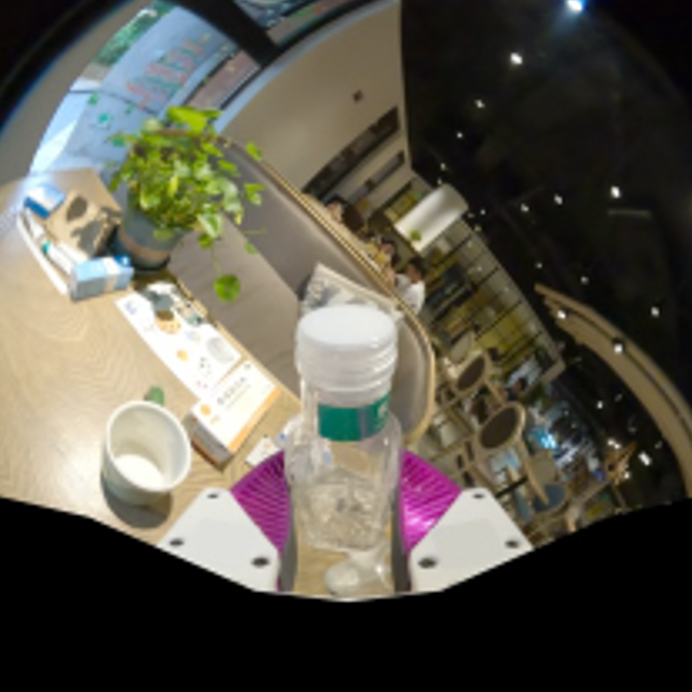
Q1. depth of the spot at pixel (499, 255)
(in feet)
A1. 17.3 feet

Q2. Between the spot at pixel (499, 255) and the spot at pixel (452, 305), what's the distance? (in feet)
A2. 4.9 feet

Q3. How far does the spot at pixel (432, 305) sit from the spot at pixel (476, 152)? (in feet)
A3. 11.1 feet

Q4. Give me the range from the camera to the spot at pixel (476, 152). (in feet)
A4. 10.5 feet

Q5. Tell me how far it is between the spot at pixel (506, 275) and the spot at pixel (299, 108). (in feet)
A5. 17.5 feet

Q6. Estimate the camera's range to the spot at pixel (452, 305). (in feet)
A6. 19.2 feet

Q7. How far is the spot at pixel (432, 305) from where the picture was taken? (in feet)
A7. 19.7 feet

